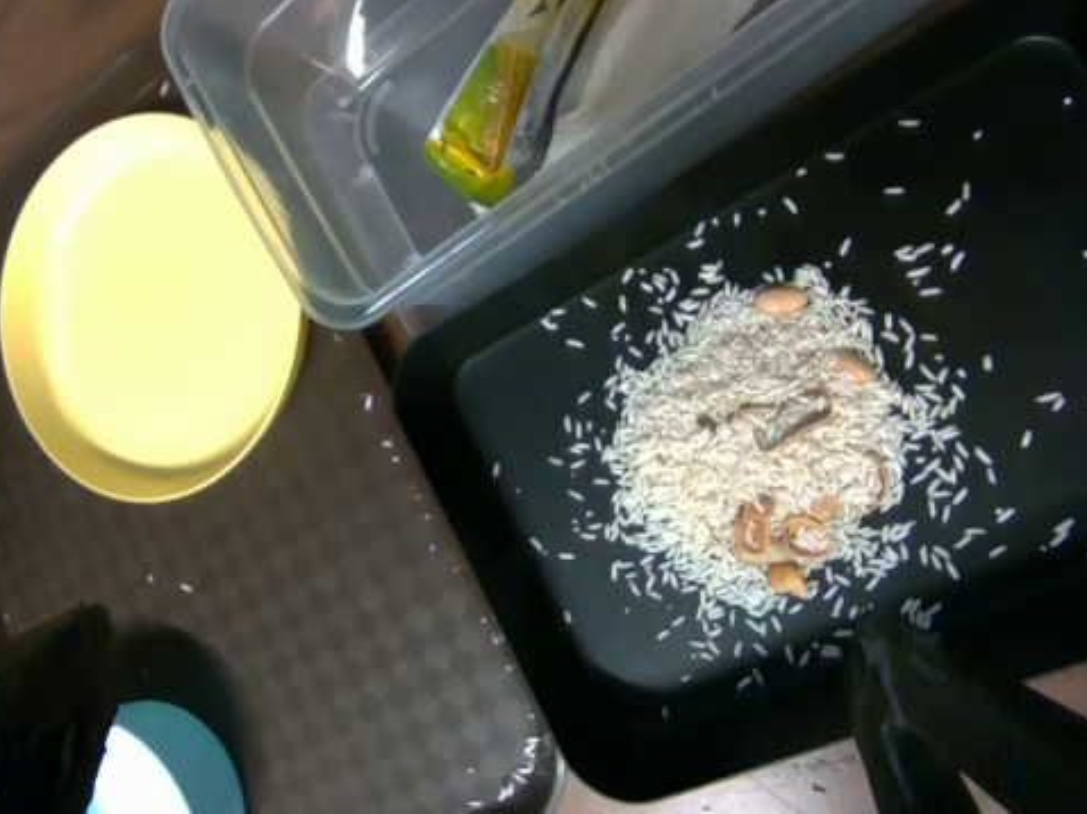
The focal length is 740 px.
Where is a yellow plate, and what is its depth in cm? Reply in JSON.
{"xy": [153, 321], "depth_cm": 37.1}
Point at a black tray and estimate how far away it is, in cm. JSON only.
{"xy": [658, 733], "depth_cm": 28.6}
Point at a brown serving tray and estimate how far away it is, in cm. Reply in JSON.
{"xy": [326, 644], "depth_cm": 34.2}
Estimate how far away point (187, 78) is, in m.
0.24
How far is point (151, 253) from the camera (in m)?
0.37
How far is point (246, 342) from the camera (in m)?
0.35
